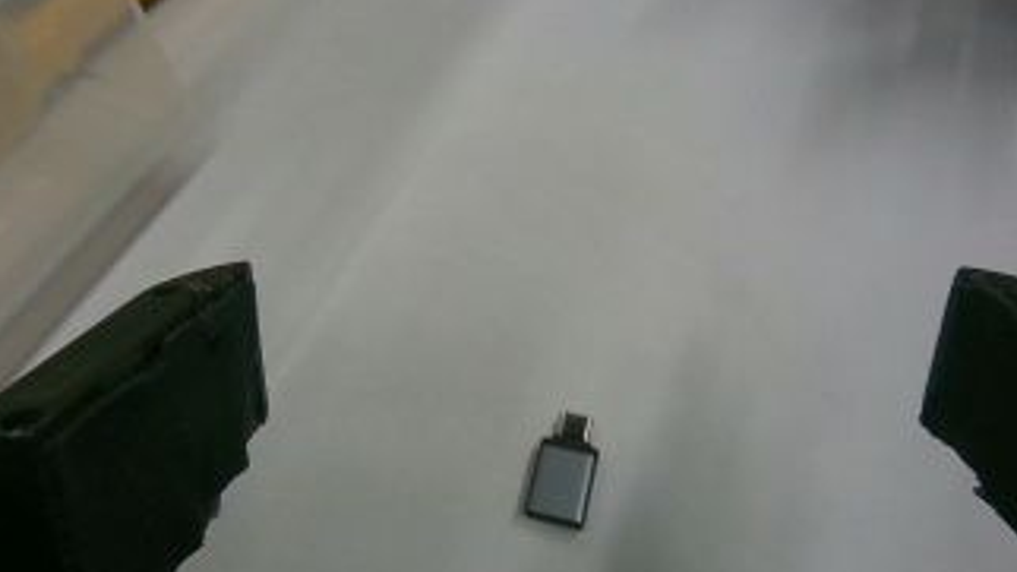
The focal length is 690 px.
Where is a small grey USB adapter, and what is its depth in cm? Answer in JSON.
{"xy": [566, 456], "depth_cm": 16.3}
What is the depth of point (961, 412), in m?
0.082
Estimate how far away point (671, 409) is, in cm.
17.7
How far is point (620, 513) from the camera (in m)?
0.163
